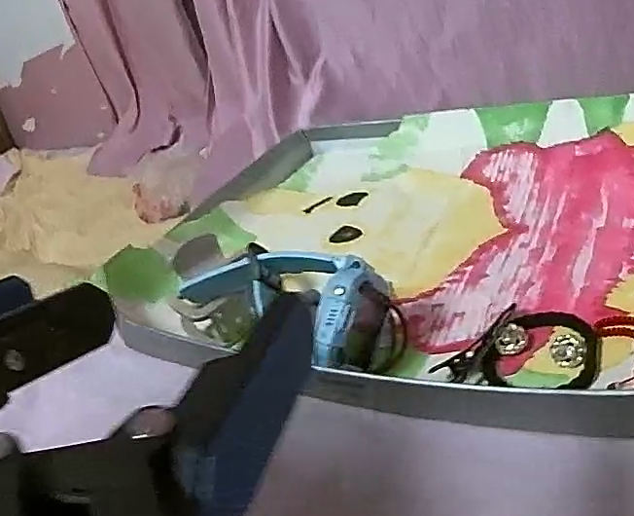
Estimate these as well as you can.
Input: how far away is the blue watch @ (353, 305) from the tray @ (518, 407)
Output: 80 mm
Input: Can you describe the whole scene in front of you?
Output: A shallow, grey-rimmed tray with a painted yellow, red and green picture inside sits on a pale surface, with a light blue watch and a black band with shiny round ornaments near its front edge. My dark gripper reaches in from the lower left, close to the watch. Behind the tray hangs a pinkish purple cloth, with yellowish fabric to the left.
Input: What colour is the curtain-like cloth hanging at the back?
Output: Pinkish purple
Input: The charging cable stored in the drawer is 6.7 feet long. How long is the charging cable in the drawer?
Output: The charging cable in the drawer is 6.7 feet long.
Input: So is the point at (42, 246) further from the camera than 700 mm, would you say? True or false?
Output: true
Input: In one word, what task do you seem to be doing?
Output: Grasping
